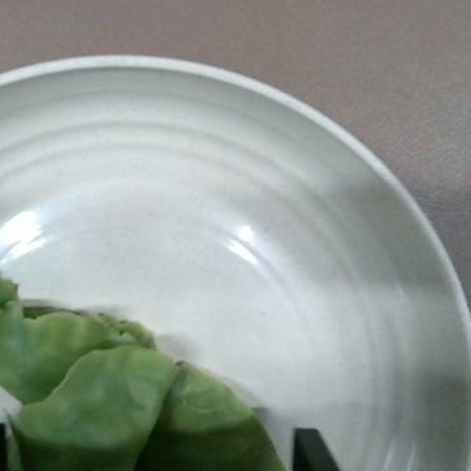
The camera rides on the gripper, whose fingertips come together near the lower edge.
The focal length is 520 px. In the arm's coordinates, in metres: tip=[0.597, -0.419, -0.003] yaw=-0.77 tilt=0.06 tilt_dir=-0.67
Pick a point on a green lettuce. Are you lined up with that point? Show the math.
Green lettuce: at (144, 470)
Where the gripper would land: (150, 454)
Offset right in the image ≈ -0.002 m
Offset up in the image ≈ 0.002 m
Image right, in the arm's axes = (cos(yaw), sin(yaw)) = (cos(-0.77), sin(-0.77)) = (0.718, -0.696)
Image up, in the arm's axes = (-sin(yaw), cos(yaw)) = (0.696, 0.718)
Move = offset right · image right + offset up · image up = -0.002 · (0.718, -0.696) + 0.002 · (0.696, 0.718) = (0.000, 0.003) m
Goal = tip + move = (0.597, -0.419) + (0.000, 0.003) = (0.597, -0.416) m
Distance to move = √(0.000² + 0.003²) = 0.003 m
Lined up (within 0.02 m)? 0.003 < 0.02, so yes
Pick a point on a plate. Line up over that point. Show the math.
Plate: at (173, 194)
Where the gripper would land: (150, 454)
Offset right in the image ≈ 0.008 m
Offset up in the image ≈ 0.082 m
Image right, in the arm's axes = (cos(yaw), sin(yaw)) = (cos(-0.77), sin(-0.77)) = (0.718, -0.696)
Image up, in the arm's axes = (-sin(yaw), cos(yaw)) = (0.696, 0.718)
Move = offset right · image right + offset up · image up = 0.008 · (0.718, -0.696) + 0.082 · (0.696, 0.718) = (0.063, 0.053) m
Goal = tip + move = (0.597, -0.419) + (0.063, 0.053) = (0.660, -0.366) m
Distance to move = √(0.063² + 0.053²) = 0.082 m
Lined up before the move (within 0.02 m)? 0.082 ≥ 0.02, so no
